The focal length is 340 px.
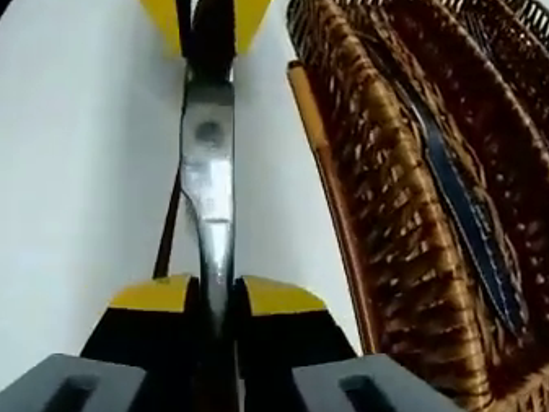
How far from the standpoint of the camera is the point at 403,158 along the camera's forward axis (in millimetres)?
109

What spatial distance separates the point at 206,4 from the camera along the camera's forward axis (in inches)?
4.80

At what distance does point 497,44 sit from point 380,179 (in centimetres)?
19.4

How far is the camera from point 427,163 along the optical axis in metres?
0.160

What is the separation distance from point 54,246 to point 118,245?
2.9cm

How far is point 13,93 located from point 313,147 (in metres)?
0.178

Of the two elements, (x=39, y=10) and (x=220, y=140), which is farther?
(x=39, y=10)

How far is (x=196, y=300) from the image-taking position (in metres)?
0.107

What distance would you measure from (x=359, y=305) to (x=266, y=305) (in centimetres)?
5.3

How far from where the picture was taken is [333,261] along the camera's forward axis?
0.140 meters

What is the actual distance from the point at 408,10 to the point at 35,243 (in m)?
0.261

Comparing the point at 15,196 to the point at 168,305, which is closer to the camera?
the point at 168,305

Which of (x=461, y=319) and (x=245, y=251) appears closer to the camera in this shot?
(x=461, y=319)

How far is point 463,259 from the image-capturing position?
0.461 ft

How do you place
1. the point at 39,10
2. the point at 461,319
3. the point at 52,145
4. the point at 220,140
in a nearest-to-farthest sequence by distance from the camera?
the point at 461,319 → the point at 220,140 → the point at 52,145 → the point at 39,10

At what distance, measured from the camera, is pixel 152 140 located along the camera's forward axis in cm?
15.5

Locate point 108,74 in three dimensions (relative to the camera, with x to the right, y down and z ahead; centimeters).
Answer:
(-9.5, -7.4, 17.1)

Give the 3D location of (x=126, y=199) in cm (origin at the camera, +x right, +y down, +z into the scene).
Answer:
(-6.3, -0.1, 13.9)

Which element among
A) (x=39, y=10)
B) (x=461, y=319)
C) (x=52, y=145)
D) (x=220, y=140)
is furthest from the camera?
(x=39, y=10)

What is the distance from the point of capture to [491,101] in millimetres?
150

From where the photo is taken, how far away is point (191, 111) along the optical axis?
0.389ft

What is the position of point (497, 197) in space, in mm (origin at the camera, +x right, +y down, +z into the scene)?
(116, 3, 152)

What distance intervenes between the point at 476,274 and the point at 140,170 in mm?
162
